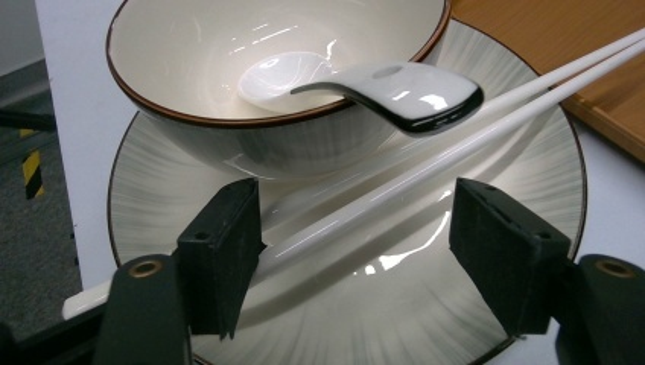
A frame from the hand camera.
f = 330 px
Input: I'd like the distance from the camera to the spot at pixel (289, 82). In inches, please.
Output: 5.9 in
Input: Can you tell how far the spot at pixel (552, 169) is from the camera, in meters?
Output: 0.120 m
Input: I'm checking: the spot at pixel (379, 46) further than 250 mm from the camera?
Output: no
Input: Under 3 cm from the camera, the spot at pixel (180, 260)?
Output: no
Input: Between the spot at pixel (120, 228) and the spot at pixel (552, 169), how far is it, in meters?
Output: 0.159 m
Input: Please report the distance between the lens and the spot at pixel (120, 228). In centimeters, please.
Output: 11.9 cm
